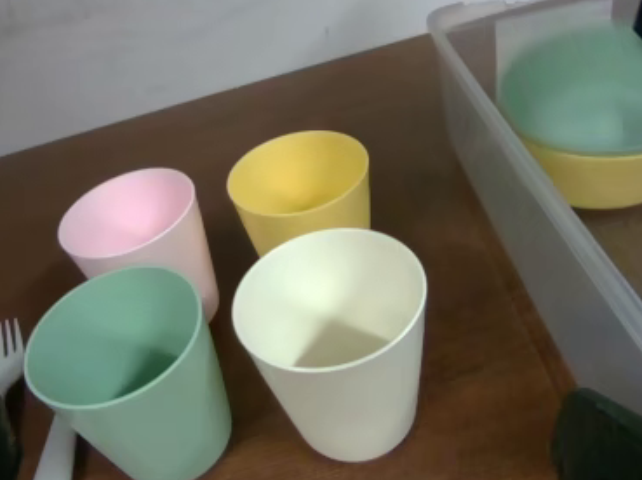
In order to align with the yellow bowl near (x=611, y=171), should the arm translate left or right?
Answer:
Right.
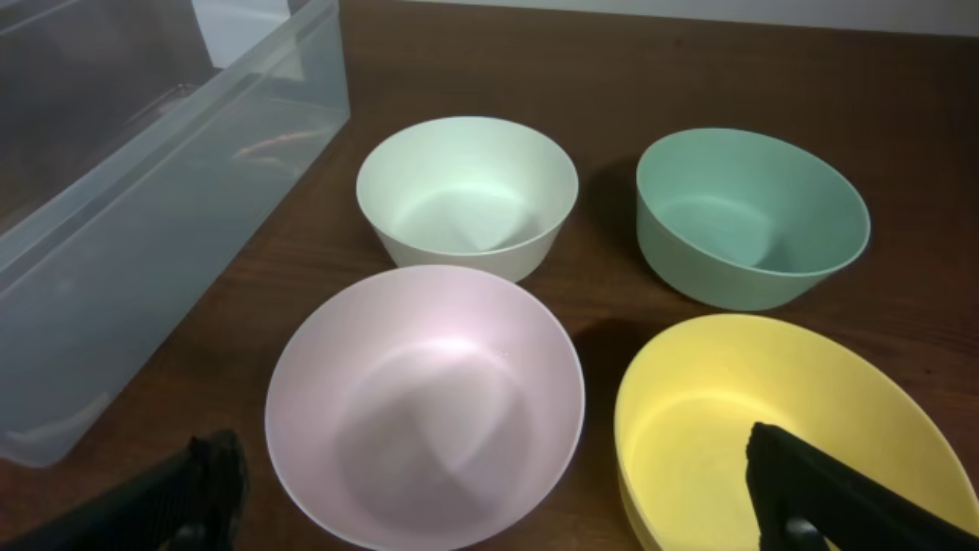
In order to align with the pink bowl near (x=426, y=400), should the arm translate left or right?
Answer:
Left.
